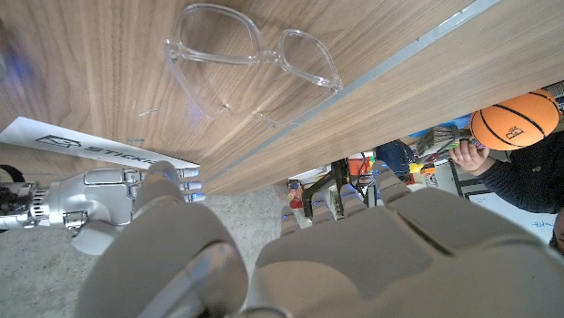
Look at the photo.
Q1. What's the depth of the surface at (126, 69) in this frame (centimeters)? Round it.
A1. 20 centimeters

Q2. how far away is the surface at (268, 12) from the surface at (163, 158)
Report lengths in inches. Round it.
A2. 15 inches

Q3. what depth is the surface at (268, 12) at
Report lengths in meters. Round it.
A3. 0.16 meters

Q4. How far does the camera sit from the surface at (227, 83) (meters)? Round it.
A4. 0.23 meters

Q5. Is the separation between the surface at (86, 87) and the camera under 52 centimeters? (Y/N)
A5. Y

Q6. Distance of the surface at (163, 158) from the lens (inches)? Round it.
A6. 17 inches

